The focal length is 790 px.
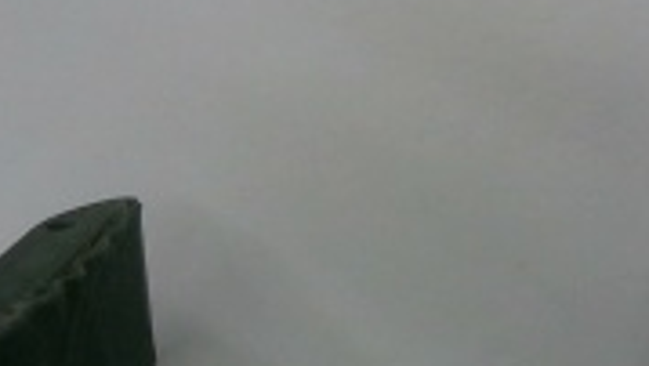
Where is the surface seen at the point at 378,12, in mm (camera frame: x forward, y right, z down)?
(129, 9, -28)

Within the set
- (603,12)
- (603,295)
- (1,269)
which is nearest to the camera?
(1,269)

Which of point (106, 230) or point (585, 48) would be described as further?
point (585, 48)

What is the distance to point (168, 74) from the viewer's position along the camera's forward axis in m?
0.125

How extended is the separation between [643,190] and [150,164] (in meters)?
0.073

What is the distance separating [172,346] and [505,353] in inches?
1.78

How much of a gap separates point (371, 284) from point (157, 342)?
0.030 meters

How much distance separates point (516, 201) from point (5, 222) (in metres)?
0.074

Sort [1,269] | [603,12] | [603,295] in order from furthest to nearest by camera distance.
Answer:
[603,12] > [603,295] > [1,269]

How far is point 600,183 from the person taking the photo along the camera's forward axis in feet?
0.370

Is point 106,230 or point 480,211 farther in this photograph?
point 480,211

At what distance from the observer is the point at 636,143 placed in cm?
11.5

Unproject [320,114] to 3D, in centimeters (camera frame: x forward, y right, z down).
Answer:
(12.0, 0.0, -1.0)

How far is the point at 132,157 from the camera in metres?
0.119

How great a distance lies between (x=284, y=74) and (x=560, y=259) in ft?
0.166

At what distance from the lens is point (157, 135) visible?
0.120m

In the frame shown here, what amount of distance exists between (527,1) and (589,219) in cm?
3.9

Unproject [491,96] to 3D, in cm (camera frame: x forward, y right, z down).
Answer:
(12.0, 2.6, -1.3)

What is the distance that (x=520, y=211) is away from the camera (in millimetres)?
111

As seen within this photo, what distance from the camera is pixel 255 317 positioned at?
0.108 meters

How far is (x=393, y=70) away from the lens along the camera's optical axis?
123mm

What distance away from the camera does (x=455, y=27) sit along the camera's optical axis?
0.126 m

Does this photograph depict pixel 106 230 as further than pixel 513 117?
No
